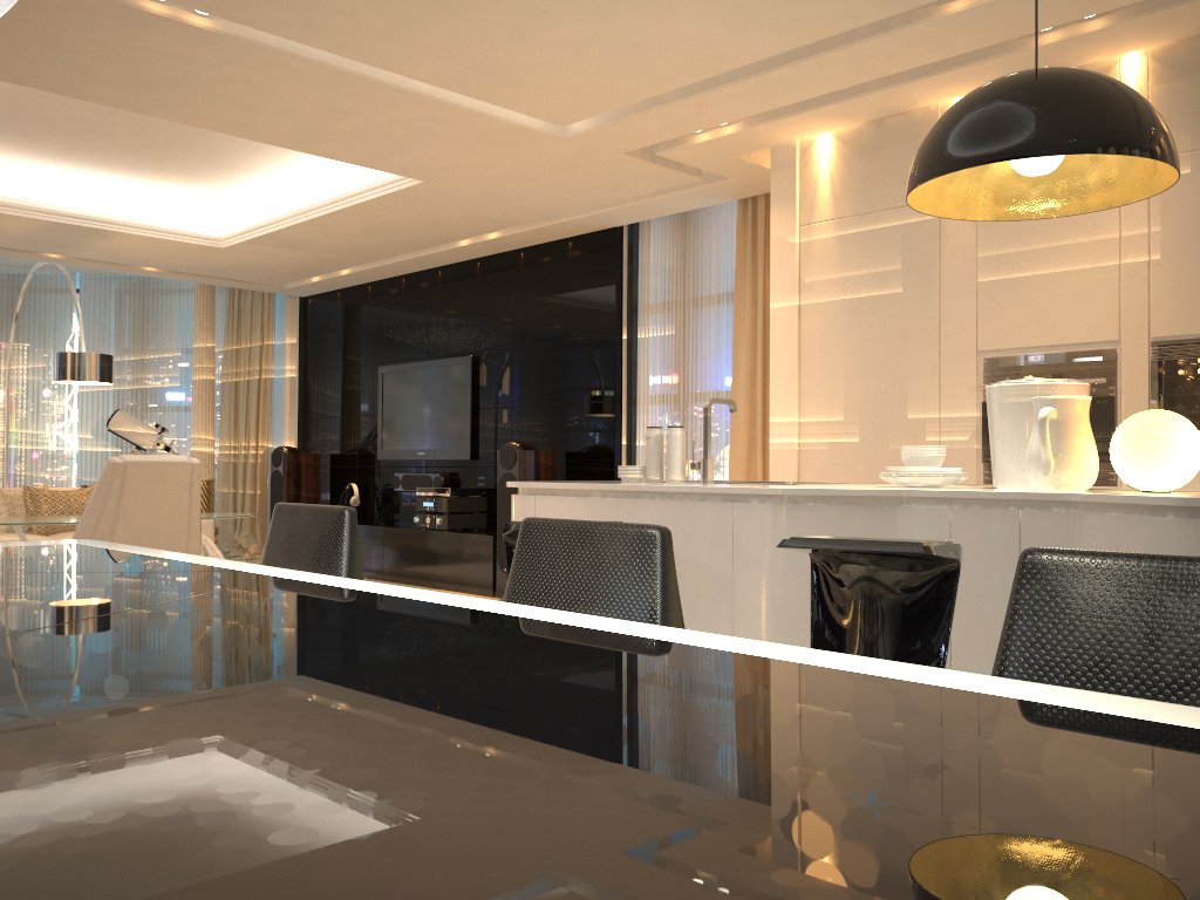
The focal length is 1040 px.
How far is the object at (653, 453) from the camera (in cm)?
392.2
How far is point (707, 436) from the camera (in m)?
3.770
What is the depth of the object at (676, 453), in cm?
384.6
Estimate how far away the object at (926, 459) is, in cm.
321.3
